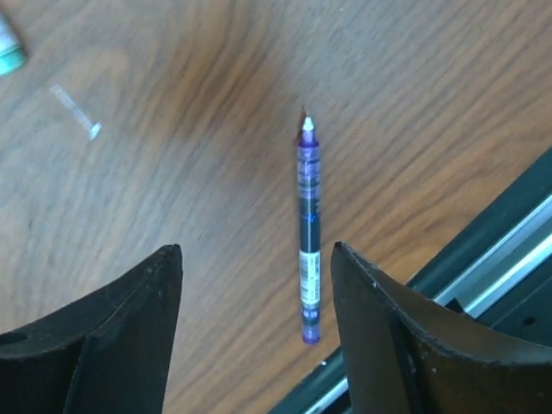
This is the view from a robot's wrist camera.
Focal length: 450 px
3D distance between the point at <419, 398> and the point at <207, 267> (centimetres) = 15.6
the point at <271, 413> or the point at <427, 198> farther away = point at <271, 413>
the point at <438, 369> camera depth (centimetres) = 6.2
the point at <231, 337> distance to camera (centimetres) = 23.8
